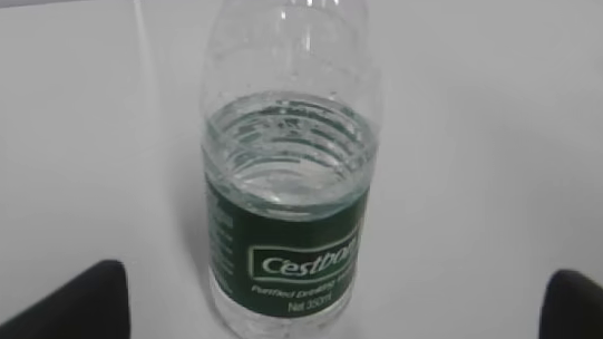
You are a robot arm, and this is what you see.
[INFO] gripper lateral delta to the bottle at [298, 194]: left by 1.3 centimeters
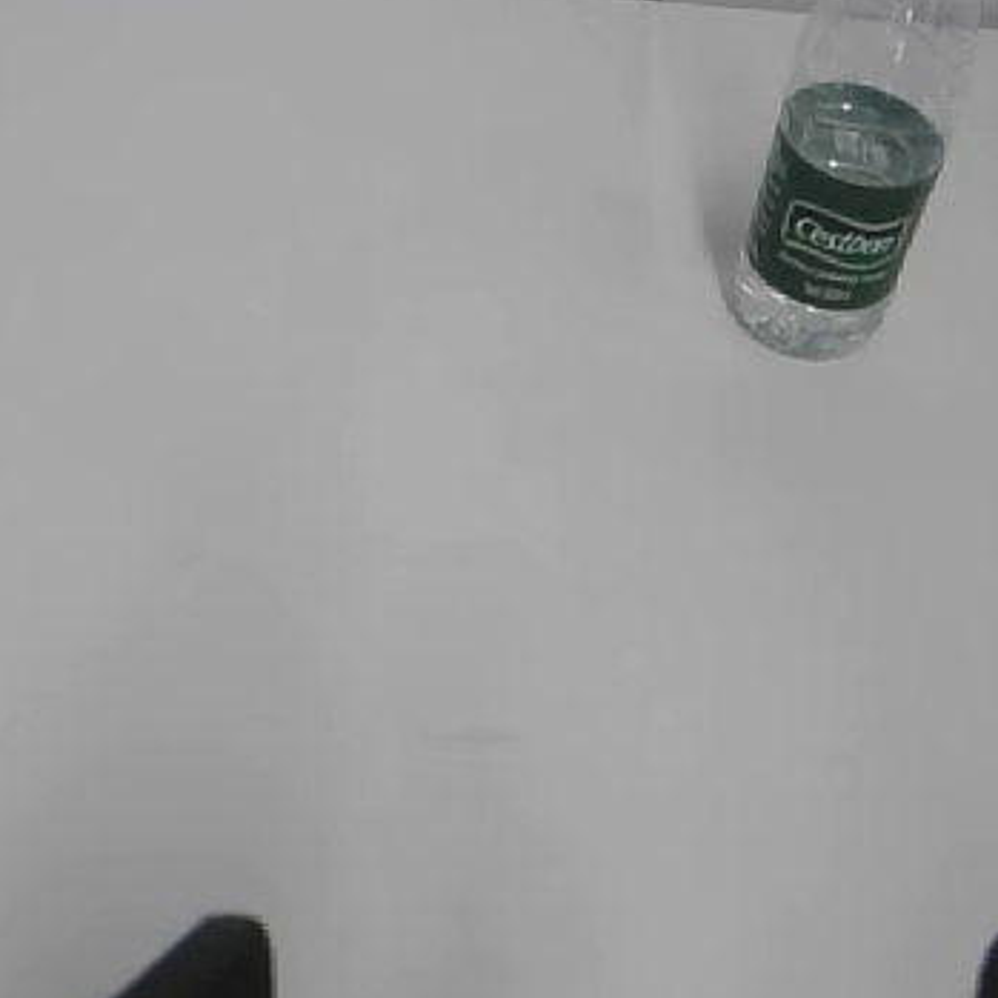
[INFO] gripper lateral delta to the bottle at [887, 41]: right by 8.2 centimeters
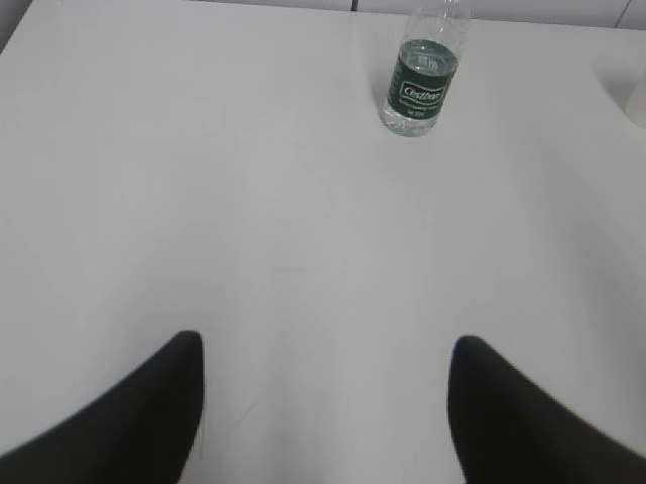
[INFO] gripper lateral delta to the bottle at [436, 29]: right by 9.6 centimeters
